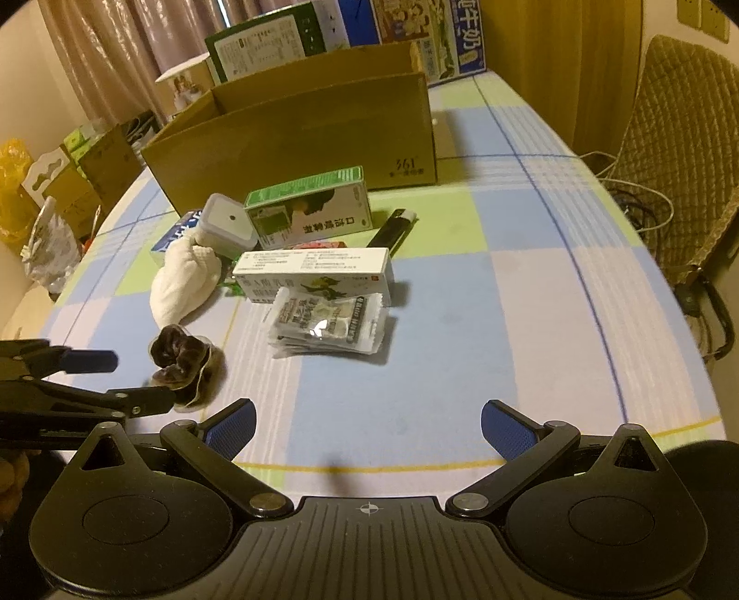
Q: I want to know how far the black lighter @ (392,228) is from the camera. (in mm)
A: Its depth is about 311 mm.
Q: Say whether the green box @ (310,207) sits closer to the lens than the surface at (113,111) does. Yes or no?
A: Yes.
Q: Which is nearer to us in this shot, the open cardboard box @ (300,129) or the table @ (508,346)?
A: The table.
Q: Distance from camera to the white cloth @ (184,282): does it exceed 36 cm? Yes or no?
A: No.
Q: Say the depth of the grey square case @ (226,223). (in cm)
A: The depth is 32 cm.
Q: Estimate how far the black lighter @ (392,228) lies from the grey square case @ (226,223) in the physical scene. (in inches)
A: About 7 in apart.
